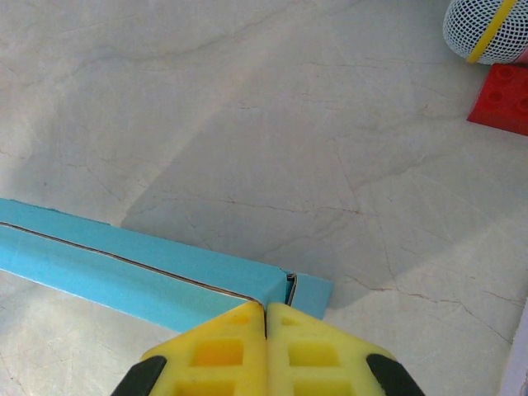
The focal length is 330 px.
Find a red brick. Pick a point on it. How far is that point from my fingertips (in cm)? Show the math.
Where the fingertips would meet: pixel (265, 321), depth ~ 9.3 cm
Red brick: pixel (503, 99), depth ~ 19.4 cm
Ahead = object depth - fingertip depth = 19.4 - 9.3 = 10.1 cm
Right of the fingertips ~ 14.5 cm
Down from the fingertips ~ -9.5 cm
Distance = sqrt(ahead**2 + right**2 + down**2) = sqrt(10.1**2 + 14.5**2 + (-9.5)**2) = 20.1 cm
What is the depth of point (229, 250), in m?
0.26
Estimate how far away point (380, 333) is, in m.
0.21
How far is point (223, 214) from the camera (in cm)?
26.2
